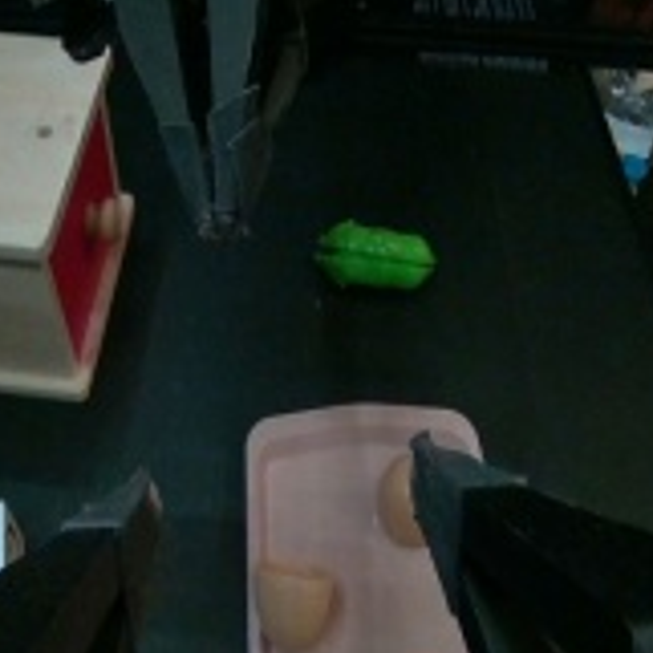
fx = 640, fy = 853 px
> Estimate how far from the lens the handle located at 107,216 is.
roughly 44.6 centimeters
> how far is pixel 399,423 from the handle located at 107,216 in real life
roughly 23.1 centimeters
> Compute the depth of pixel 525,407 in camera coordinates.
roughly 45.1 centimeters
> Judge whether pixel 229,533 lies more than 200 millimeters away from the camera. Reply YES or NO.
YES
